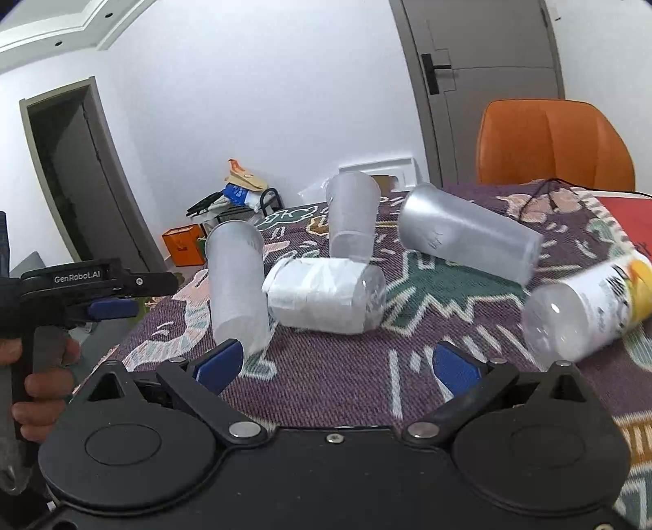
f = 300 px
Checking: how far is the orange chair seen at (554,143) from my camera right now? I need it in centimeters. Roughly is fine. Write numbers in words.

fifty-eight centimetres

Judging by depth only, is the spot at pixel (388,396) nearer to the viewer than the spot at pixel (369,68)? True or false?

true

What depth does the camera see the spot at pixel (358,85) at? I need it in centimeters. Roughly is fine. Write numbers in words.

one hundred forty-four centimetres

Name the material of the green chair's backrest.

The chair is orange, and looks like leather.

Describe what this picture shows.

A black gripper with blue pads faces a table with a patterned cloth, where several translucent plastic cups and containers lie or stand, with a chair and doors behind.

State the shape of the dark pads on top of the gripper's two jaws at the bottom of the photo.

They are rounded, roughly circular discs.

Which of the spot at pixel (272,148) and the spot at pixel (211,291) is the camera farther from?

the spot at pixel (272,148)

